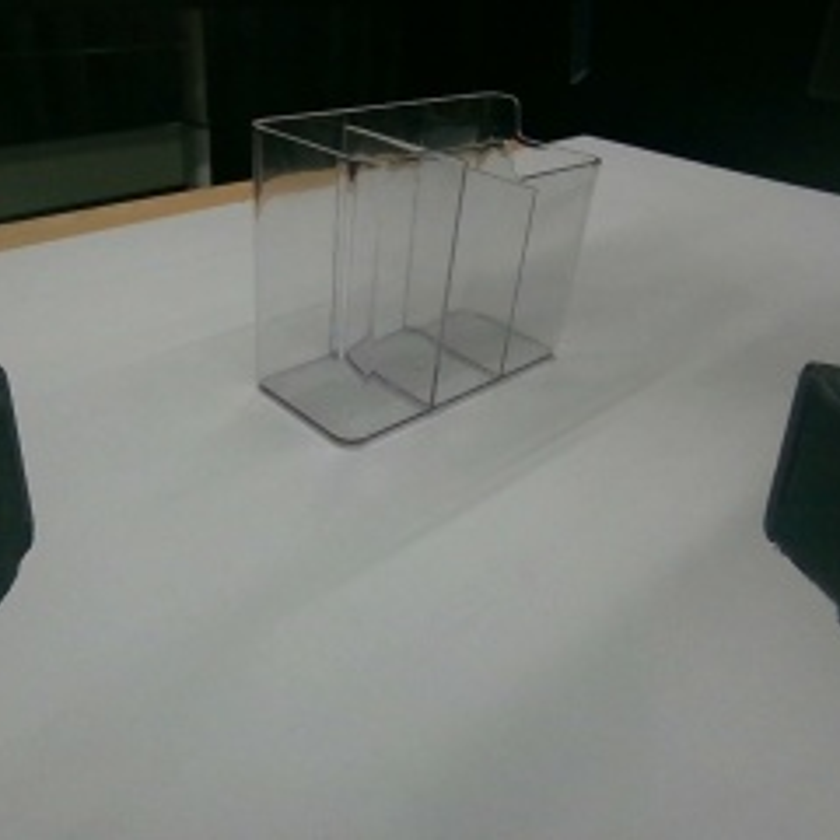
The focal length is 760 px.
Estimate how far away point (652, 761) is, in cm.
17.6
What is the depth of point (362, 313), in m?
0.271
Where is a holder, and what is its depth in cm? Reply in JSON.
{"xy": [421, 208], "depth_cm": 25.3}
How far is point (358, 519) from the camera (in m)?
0.243
